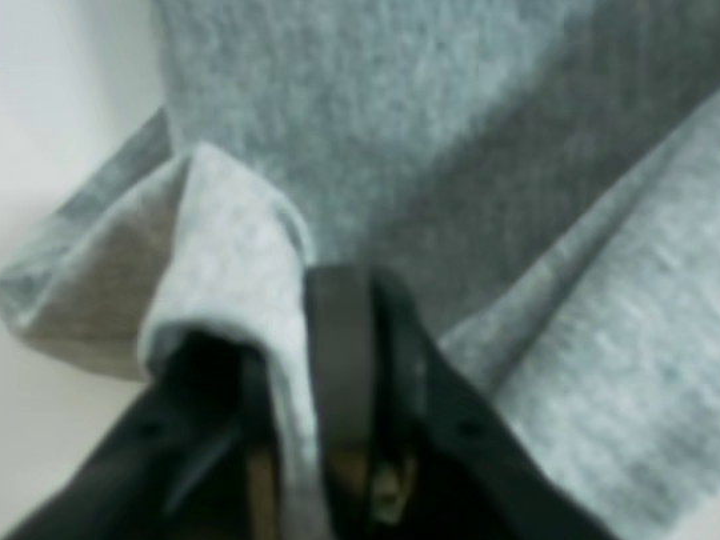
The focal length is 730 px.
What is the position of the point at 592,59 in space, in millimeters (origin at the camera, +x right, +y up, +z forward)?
(38, 34, 126)

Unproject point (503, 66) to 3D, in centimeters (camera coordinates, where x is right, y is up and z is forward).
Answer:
(2.3, 3.3, 12.5)

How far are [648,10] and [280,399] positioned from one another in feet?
0.30

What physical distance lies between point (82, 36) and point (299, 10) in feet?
0.17

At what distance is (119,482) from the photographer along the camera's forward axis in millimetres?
72

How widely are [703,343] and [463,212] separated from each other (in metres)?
0.04

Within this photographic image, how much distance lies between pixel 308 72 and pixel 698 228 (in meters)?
0.07

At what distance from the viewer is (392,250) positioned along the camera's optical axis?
13.2 cm

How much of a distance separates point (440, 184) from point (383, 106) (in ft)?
0.06

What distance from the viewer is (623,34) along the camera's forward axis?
0.13 m

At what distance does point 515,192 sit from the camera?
129 millimetres

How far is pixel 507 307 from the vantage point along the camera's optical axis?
130 millimetres

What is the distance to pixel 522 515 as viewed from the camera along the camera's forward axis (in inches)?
2.78

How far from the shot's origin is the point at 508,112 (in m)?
0.12

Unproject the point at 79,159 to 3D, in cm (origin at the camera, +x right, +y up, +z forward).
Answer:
(-6.1, 2.3, 15.8)

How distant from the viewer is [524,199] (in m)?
0.13

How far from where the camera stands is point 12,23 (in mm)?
152
